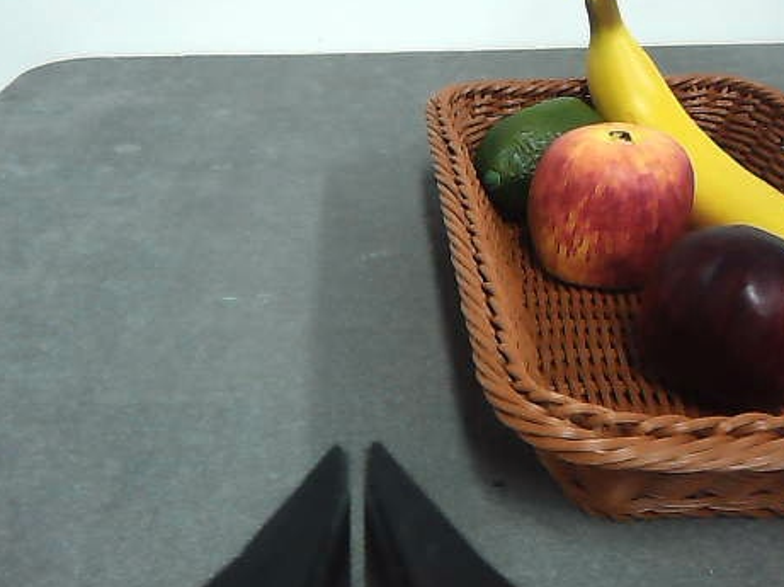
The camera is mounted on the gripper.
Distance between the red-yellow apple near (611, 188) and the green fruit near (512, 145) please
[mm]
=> The distance is about 80 mm.
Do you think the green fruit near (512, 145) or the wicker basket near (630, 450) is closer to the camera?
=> The wicker basket is nearer the lens.
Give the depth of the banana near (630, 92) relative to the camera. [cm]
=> The banana near (630, 92) sits about 39.4 cm away.
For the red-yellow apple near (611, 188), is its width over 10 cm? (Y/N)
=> N
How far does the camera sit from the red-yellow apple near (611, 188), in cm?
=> 31.7 cm or so.
